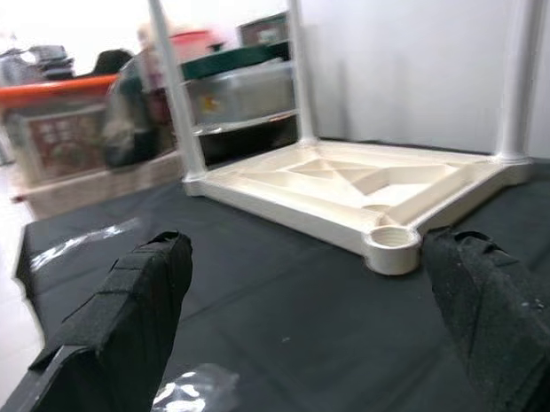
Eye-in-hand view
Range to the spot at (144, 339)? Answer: 7.3 cm.
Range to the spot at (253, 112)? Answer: 98.3 cm.
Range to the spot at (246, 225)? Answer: 57.9 cm.
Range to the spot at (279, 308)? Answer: 37.2 cm.
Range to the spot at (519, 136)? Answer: 59.0 cm.
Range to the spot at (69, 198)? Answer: 107.5 cm.
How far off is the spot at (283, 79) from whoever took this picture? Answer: 100.3 cm.
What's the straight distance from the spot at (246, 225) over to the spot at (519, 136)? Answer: 47.6 cm.
